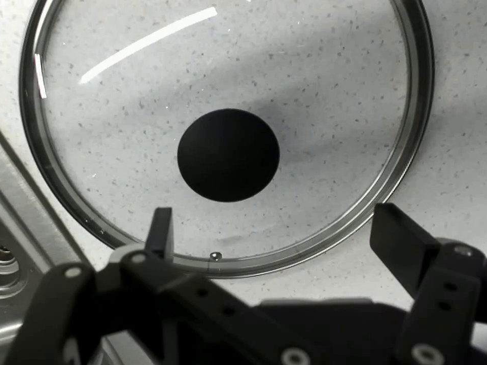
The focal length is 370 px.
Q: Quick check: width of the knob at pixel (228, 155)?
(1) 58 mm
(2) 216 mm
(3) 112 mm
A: 1
